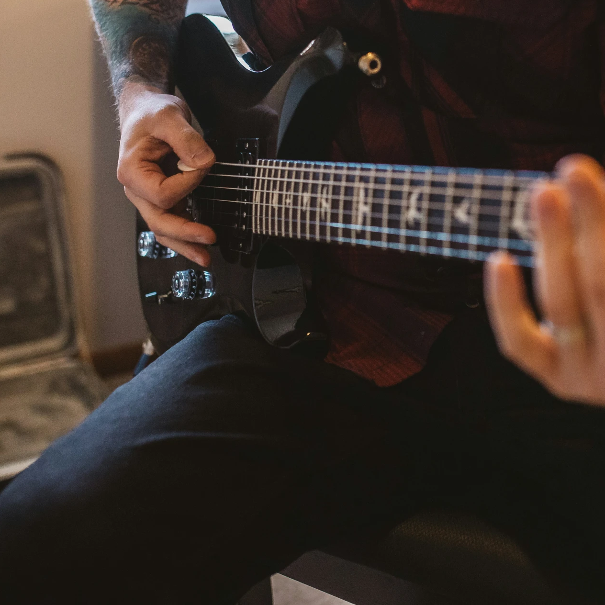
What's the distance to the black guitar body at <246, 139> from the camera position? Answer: 84.8 centimeters
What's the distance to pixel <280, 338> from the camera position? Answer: 81.2 centimeters
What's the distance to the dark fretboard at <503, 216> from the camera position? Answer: 56.0 centimeters
